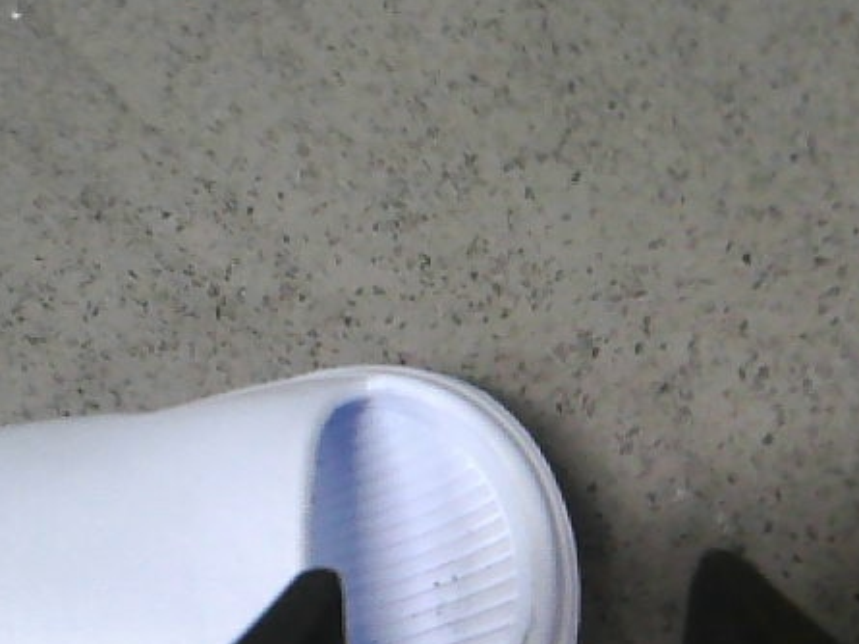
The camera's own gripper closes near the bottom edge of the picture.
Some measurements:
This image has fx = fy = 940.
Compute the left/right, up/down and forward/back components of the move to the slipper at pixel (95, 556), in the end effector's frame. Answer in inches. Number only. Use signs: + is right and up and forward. (-3.3, -1.2, 2.6)
